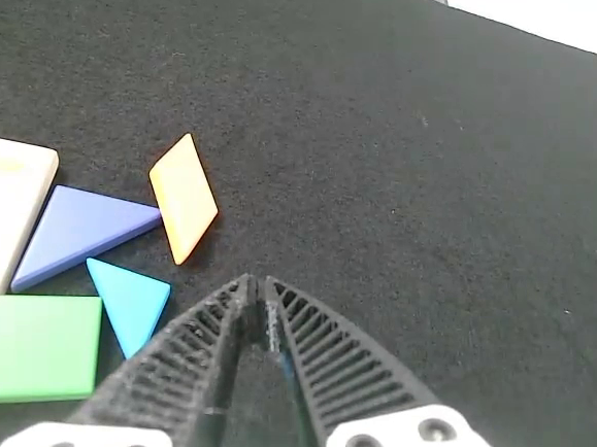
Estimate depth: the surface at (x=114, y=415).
0.081 meters
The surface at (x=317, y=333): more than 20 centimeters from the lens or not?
no
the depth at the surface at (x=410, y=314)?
0.218 meters
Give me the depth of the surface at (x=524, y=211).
0.279 meters
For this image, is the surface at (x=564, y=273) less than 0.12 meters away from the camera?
no
